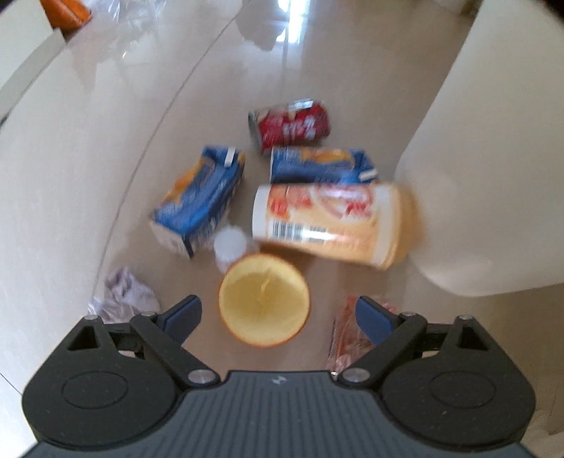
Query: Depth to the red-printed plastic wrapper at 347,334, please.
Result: 24.4 cm
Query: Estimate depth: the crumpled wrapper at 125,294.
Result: 24.2 cm
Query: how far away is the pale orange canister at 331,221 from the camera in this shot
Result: 21.9 cm
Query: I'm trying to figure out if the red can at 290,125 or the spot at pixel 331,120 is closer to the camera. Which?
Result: the red can at 290,125
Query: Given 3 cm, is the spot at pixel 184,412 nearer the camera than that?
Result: no
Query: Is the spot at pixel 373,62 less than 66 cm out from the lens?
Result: yes
